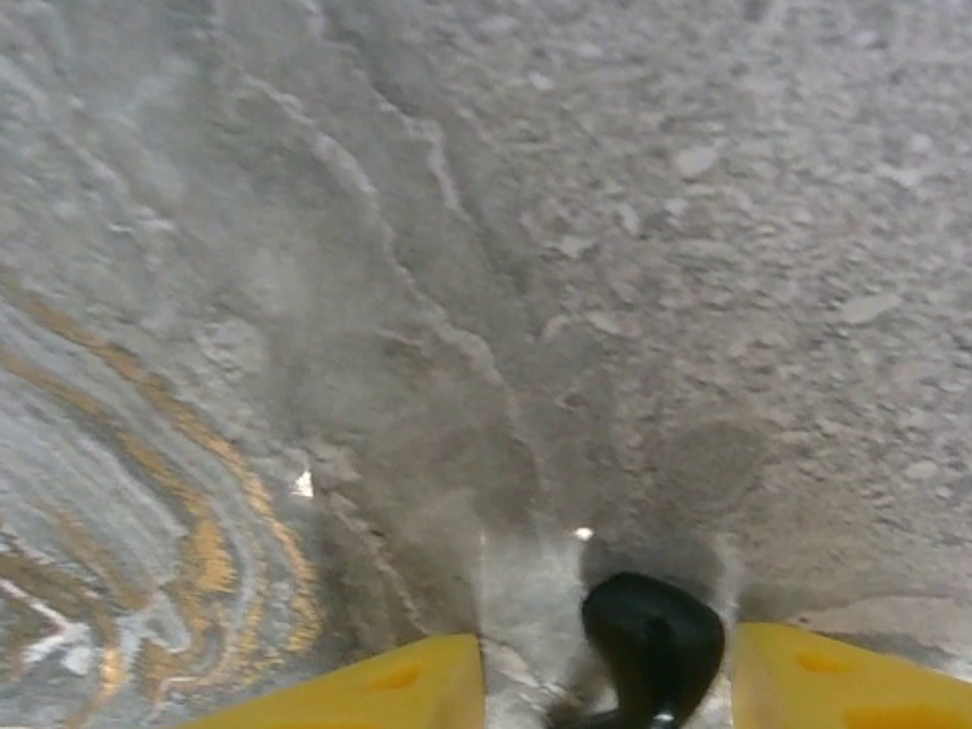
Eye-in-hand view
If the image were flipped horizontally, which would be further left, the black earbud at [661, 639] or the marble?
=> The black earbud
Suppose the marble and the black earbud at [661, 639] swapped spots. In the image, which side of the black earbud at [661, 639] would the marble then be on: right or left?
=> Right
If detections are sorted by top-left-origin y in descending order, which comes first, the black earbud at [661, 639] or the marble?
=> The black earbud
